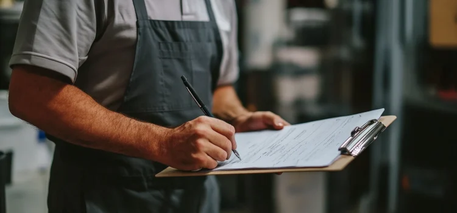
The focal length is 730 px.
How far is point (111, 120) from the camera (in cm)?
101.8
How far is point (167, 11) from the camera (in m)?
1.153
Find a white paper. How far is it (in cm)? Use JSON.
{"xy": [295, 144], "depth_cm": 104.2}
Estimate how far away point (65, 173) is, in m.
1.114
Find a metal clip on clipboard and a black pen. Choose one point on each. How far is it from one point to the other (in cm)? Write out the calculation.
Metal clip on clipboard: at (362, 137), depth ~ 96.9 cm
Black pen: at (201, 104), depth ~ 106.0 cm
Difference across the image ~ 22.3 cm
Depth difference = 106.0 - 96.9 = 9.1 cm
Distance = sqrt(difference across the image**2 + depth difference**2) = sqrt(22.3**2 + 9.1**2) = 24.1 cm
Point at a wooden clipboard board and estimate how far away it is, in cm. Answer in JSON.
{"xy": [333, 167], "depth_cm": 88.8}
